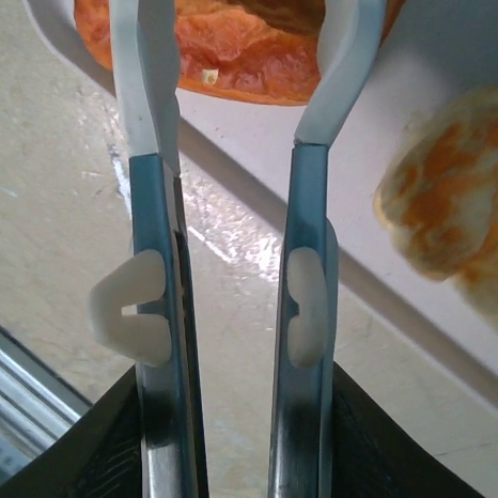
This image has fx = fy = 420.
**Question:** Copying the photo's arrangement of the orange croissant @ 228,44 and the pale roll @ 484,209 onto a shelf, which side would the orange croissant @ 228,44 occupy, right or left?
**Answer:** Left

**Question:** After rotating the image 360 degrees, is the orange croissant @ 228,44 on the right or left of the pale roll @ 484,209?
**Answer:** Left

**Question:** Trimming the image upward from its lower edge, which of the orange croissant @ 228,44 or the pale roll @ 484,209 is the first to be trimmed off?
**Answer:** The pale roll

